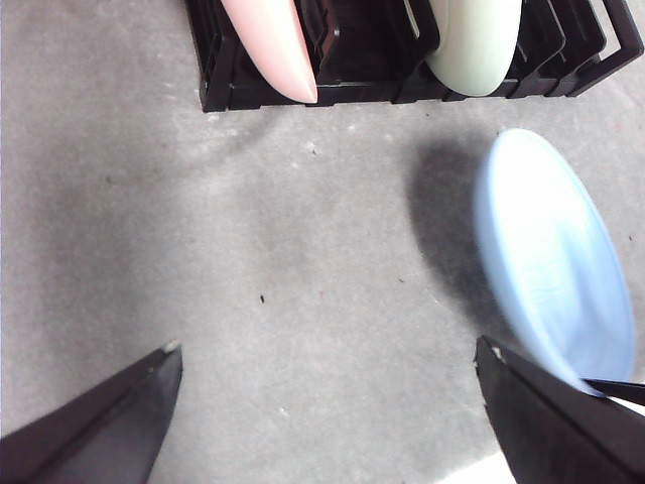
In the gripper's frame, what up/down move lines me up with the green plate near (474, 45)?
The up/down offset of the green plate near (474, 45) from the tool axis, in the gripper's frame, is 8.6 cm up.
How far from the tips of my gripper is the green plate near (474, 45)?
Straight-line range from the fingertips to the green plate near (474, 45): 24.7 cm.
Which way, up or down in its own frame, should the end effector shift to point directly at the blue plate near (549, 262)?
For pointing at the blue plate near (549, 262), the required vertical shift in the gripper's frame is down.
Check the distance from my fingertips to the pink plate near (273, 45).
Right now, the pink plate near (273, 45) is 17.8 cm from the gripper tips.
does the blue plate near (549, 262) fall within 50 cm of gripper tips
yes
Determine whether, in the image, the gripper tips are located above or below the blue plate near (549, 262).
In the image, the gripper tips are below the blue plate near (549, 262).
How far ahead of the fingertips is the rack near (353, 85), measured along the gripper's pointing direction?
The along-axis distance from the fingertips to the rack works out to 27.8 cm.
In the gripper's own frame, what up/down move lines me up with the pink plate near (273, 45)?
The up/down offset of the pink plate near (273, 45) from the tool axis, in the tool frame, is 8.3 cm up.
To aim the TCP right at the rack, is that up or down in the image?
To face the rack head-on, the arm should shift in its camera frame up.
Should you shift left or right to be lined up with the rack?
To bring the tool in line with the rack, nudge it right.
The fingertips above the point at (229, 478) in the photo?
Yes.
